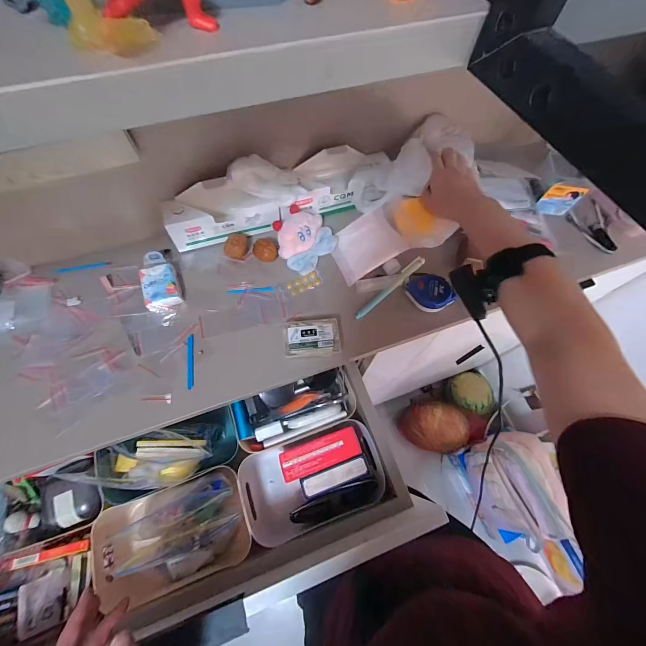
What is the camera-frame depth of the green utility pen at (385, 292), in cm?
47.0
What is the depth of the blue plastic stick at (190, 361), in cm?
42.9
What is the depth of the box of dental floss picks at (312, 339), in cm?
44.0
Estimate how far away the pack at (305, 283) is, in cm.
48.5
